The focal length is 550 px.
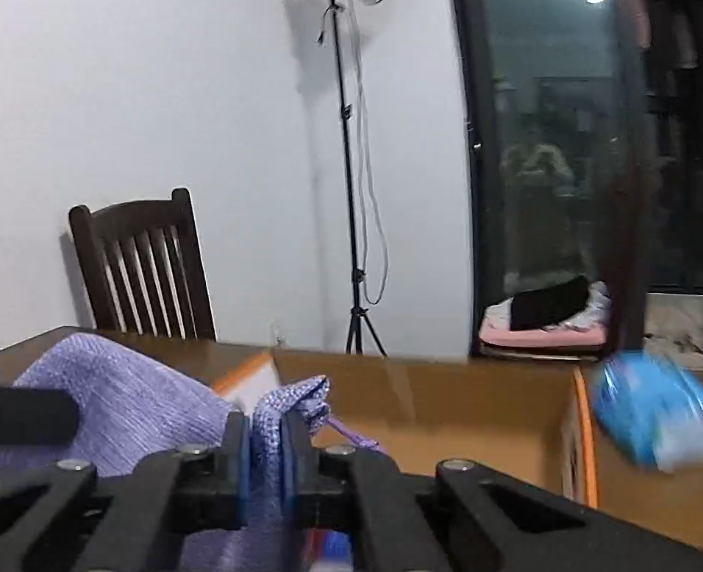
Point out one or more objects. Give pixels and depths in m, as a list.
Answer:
- dark wooden chair (144, 266): 1.130 m
- blurred blue bag (659, 421): 0.414 m
- tripod (345, 114): 1.751 m

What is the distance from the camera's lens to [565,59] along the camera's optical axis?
1.749 meters

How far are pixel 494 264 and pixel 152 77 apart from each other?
1.338 meters

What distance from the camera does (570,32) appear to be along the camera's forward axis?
1713mm

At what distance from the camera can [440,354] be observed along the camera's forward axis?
6.624ft

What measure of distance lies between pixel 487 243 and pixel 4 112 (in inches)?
63.22

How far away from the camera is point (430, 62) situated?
178.3 centimetres

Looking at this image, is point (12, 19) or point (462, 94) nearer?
point (12, 19)

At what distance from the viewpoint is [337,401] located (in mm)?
549

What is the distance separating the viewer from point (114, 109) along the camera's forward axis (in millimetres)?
1074

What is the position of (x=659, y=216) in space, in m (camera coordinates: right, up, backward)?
(1.939, 0.434, -3.010)

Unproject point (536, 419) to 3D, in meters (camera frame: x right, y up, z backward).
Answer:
(0.177, -0.122, -0.485)

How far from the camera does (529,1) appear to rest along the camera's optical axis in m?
1.724

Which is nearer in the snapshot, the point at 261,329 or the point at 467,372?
the point at 467,372

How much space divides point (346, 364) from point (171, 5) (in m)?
1.146

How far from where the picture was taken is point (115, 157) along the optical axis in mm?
1090

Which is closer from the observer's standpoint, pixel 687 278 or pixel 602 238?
pixel 602 238

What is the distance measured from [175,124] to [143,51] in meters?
0.210
